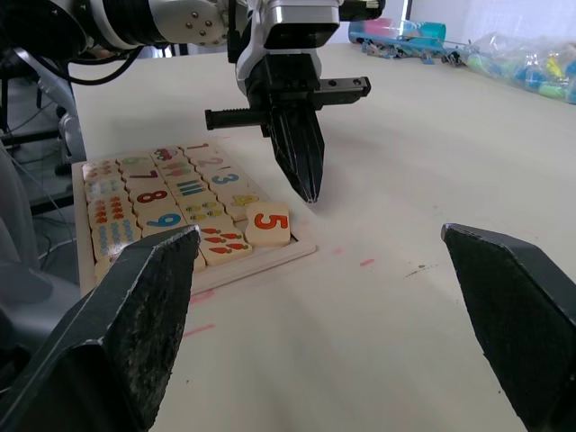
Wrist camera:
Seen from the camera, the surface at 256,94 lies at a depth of 256 mm.
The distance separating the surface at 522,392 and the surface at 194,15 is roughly 318 mm.
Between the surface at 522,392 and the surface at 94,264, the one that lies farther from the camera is the surface at 94,264.
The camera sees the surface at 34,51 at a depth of 304 mm.
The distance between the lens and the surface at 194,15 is 285 mm.
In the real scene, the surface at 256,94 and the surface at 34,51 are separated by 215 mm, point to point.
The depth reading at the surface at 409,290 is 190 mm.
